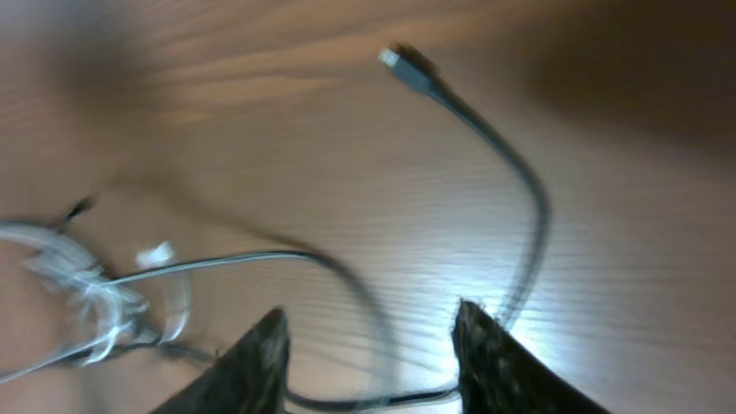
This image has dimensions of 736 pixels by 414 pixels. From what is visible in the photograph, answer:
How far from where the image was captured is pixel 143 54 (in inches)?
10.94

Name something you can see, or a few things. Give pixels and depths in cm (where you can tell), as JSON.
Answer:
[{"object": "black cable", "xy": [541, 216]}, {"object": "plug", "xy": [401, 63], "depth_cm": 18.2}]

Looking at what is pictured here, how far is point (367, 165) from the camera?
202 mm

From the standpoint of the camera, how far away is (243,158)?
24.6 centimetres

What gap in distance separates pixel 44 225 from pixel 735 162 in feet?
1.864

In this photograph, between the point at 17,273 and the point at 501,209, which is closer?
the point at 501,209

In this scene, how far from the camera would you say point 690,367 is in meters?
0.147

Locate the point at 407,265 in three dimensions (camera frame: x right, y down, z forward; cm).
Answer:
(2.3, 3.2, 20.1)

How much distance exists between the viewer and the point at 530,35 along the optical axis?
0.505ft

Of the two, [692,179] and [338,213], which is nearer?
[692,179]

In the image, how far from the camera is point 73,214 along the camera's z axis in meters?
0.376

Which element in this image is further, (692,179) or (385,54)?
(385,54)

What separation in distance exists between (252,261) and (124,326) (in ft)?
0.681

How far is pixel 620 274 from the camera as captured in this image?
15.3 cm

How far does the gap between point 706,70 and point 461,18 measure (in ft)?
0.302

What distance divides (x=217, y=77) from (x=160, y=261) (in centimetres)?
16.8

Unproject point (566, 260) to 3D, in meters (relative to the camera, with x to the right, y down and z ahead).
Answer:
(0.088, 0.024, 0.162)

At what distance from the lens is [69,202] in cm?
37.6
